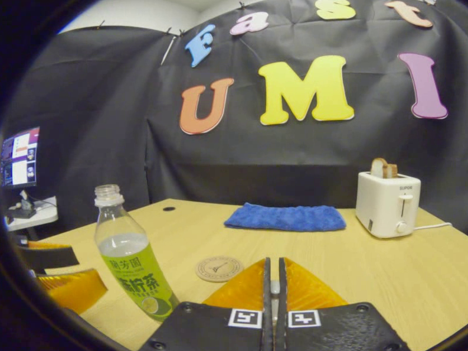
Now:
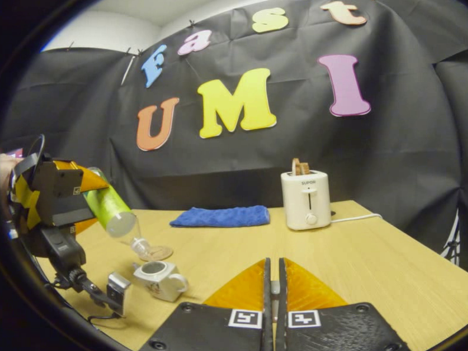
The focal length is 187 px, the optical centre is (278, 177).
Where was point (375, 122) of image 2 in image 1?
[447, 128]
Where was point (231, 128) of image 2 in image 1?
[300, 116]
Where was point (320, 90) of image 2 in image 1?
[401, 87]
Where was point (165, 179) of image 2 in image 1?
[214, 168]
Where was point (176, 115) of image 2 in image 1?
[230, 97]
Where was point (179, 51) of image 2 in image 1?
[232, 31]
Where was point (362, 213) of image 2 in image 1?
[435, 221]
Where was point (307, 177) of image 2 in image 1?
[402, 181]
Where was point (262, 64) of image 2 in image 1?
[334, 51]
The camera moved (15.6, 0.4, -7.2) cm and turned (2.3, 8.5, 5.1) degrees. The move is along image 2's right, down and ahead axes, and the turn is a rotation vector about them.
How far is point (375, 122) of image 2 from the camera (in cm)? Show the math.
Same point in image 1: (447, 128)
Lens distortion: too large to triangulate
Depth ≈ 58.2 cm
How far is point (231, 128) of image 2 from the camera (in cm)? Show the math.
Same point in image 1: (300, 116)
Lens distortion: too large to triangulate
Depth ≈ 74.0 cm
